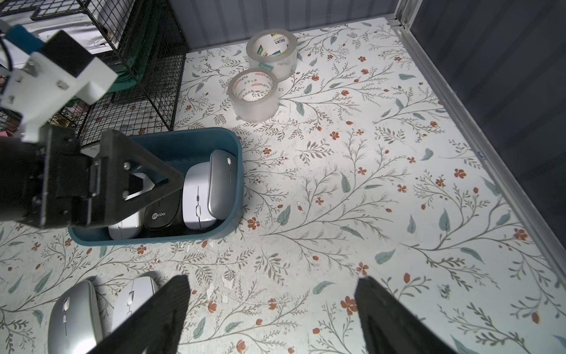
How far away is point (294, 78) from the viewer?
44.5 centimetres

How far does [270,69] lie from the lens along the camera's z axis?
0.422 metres

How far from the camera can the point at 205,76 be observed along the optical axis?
47.9 centimetres

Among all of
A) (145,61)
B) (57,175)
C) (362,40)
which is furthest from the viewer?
(362,40)

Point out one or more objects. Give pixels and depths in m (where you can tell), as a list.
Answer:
- black wire rack (144, 101)
- pale mouse (135, 300)
- grey mouse (73, 319): 0.256 m

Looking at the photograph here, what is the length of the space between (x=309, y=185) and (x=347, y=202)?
0.063 metres

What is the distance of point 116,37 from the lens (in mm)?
300

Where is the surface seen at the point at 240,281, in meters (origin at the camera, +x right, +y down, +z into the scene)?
(-0.048, 0.141, 0.277)

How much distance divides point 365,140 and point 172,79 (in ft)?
1.518

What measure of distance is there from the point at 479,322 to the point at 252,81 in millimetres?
483

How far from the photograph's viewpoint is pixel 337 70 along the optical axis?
0.439m

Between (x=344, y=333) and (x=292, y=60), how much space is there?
0.448 m

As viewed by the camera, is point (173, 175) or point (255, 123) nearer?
point (173, 175)

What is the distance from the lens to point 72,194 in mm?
139

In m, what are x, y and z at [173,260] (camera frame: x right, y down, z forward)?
(-0.154, 0.122, 0.300)

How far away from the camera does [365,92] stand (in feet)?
1.324

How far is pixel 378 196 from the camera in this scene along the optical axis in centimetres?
30.9

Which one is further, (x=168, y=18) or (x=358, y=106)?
(x=168, y=18)
